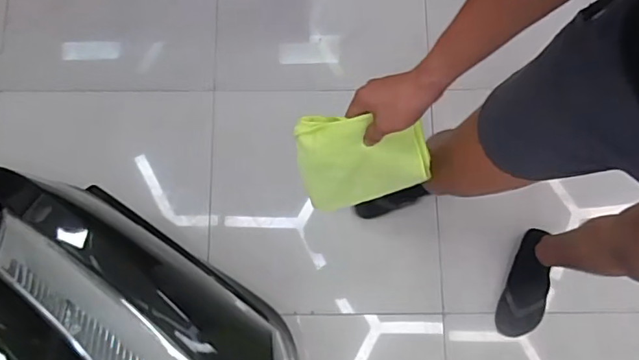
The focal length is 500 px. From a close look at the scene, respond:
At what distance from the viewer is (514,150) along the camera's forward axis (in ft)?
1.963

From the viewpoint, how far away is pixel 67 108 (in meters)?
1.260

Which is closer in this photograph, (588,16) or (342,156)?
(588,16)

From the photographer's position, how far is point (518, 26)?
1.632 feet

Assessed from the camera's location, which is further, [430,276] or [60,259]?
[430,276]

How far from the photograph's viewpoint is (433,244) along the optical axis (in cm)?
134.4

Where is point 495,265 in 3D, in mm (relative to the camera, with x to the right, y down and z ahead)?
(467, 226, 1328)

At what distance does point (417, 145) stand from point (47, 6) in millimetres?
1308

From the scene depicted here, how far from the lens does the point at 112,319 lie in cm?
68.5

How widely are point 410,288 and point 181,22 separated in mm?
1063

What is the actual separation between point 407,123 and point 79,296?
0.512 m

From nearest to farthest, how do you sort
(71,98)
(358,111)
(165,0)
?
(358,111), (71,98), (165,0)

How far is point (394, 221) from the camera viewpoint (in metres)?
1.348

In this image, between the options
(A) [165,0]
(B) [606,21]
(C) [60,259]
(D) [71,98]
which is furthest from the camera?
(A) [165,0]

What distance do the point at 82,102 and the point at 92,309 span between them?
0.766 m

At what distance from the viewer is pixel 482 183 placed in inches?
29.01

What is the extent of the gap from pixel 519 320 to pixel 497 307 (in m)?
0.059

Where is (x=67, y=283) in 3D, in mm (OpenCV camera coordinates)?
(-358, 148, 707)

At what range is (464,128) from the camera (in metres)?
0.757

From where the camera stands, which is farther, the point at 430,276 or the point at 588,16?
the point at 430,276

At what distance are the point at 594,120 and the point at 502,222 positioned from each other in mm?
844

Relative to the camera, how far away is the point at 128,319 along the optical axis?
2.254 ft

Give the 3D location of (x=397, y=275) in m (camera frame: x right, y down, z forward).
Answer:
(0.207, 0.254, 1.334)
